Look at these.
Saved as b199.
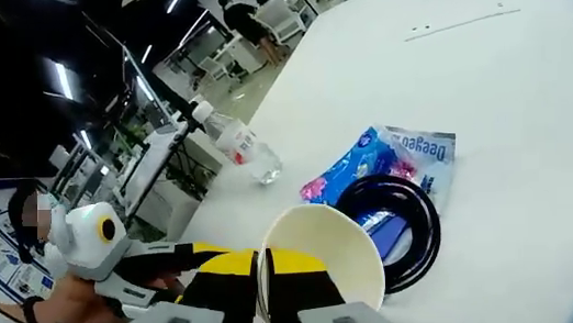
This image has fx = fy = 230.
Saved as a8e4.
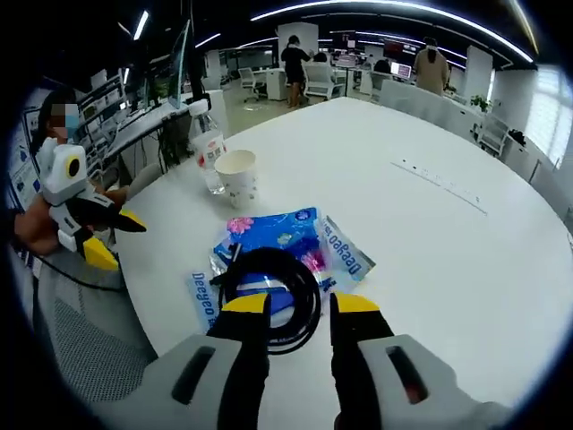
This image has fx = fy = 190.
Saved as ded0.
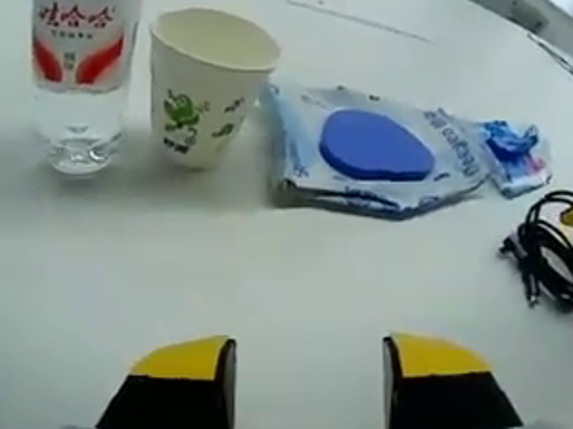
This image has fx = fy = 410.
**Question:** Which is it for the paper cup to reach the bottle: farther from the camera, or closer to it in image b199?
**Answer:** farther

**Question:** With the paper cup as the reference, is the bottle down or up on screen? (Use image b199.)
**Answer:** up

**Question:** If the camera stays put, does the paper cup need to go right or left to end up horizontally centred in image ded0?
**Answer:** right

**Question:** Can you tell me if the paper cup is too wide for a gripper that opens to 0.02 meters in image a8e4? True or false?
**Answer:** true

